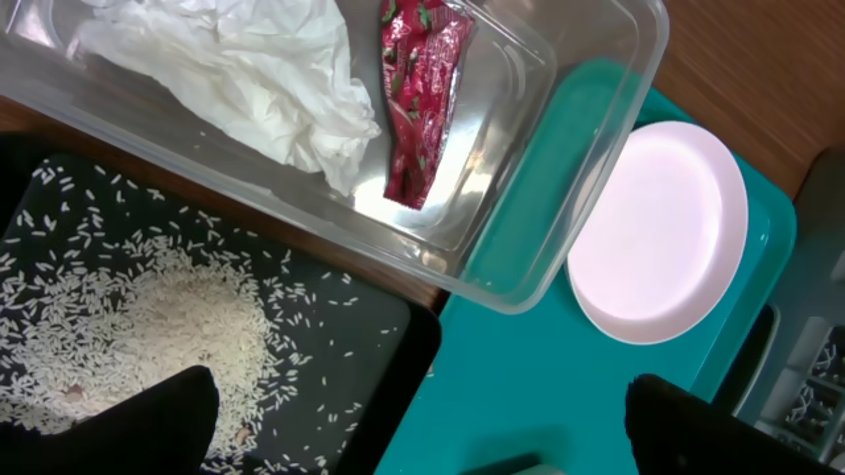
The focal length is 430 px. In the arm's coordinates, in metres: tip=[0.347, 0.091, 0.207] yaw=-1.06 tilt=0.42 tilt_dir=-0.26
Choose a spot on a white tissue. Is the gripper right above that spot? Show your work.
White tissue: at (251, 66)
Spot straight below the gripper: (332, 242)
Offset right in the picture: about -0.045 m
Offset up in the picture: about 0.104 m
Picture right, in the arm's axes = (cos(yaw), sin(yaw)) = (cos(-1.06), sin(-1.06)) = (0.489, -0.872)
Picture up, in the arm's axes = (-sin(yaw), cos(yaw)) = (0.872, 0.489)
Move = offset right * picture right + offset up * picture up = -0.045 * (0.489, -0.872) + 0.104 * (0.872, 0.489) = (0.069, 0.090) m
Goal = tip + move = (0.347, 0.091) + (0.069, 0.090) = (0.416, 0.181) m
Distance to move = sqrt(0.069^2 + 0.090^2) = 0.113 m
Lined up (within 0.02 m)? 0.113 >= 0.02, so no
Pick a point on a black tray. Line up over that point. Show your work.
Black tray: at (371, 343)
Spot straight below the gripper: (332, 242)
Offset right in the picture: about 0.026 m
Offset up in the picture: about -0.078 m
Picture right, in the arm's axes = (cos(yaw), sin(yaw)) = (cos(-1.06), sin(-1.06)) = (0.489, -0.872)
Picture up, in the arm's axes = (-sin(yaw), cos(yaw)) = (0.872, 0.489)
Move = offset right * picture right + offset up * picture up = 0.026 * (0.489, -0.872) + (-0.078) * (0.872, 0.489) = (-0.055, -0.061) m
Goal = tip + move = (0.347, 0.091) + (-0.055, -0.061) = (0.292, 0.030) m
Distance to move = sqrt((-0.055)^2 + (-0.061)^2) = 0.082 m
Lined up before the move (within 0.02 m)? 0.082 >= 0.02, so no
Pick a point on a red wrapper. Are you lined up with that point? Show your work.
Red wrapper: at (416, 106)
Spot straight below the gripper: (332, 242)
Offset right in the picture: about 0.049 m
Offset up in the picture: about 0.087 m
Picture right, in the arm's axes = (cos(yaw), sin(yaw)) = (cos(-1.06), sin(-1.06)) = (0.489, -0.872)
Picture up, in the arm's axes = (-sin(yaw), cos(yaw)) = (0.872, 0.489)
Move = offset right * picture right + offset up * picture up = 0.049 * (0.489, -0.872) + 0.087 * (0.872, 0.489) = (0.100, 0.000) m
Goal = tip + move = (0.347, 0.091) + (0.100, 0.000) = (0.447, 0.091) m
Distance to move = sqrt(0.100^2 + 0.000^2) = 0.100 m
Lined up (within 0.02 m)? 0.100 >= 0.02, so no
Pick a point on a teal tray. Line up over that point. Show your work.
Teal tray: at (528, 370)
Spot straight below the gripper: (332, 242)
Offset right in the picture: about 0.160 m
Offset up in the picture: about -0.117 m
Picture right, in the arm's axes = (cos(yaw), sin(yaw)) = (cos(-1.06), sin(-1.06)) = (0.489, -0.872)
Picture up, in the arm's axes = (-sin(yaw), cos(yaw)) = (0.872, 0.489)
Move = offset right * picture right + offset up * picture up = 0.160 * (0.489, -0.872) + (-0.117) * (0.872, 0.489) = (-0.024, -0.197) m
Goal = tip + move = (0.347, 0.091) + (-0.024, -0.197) = (0.323, -0.106) m
Distance to move = sqrt((-0.024)^2 + (-0.197)^2) = 0.198 m
Lined up before the move (within 0.02 m)? 0.198 >= 0.02, so no
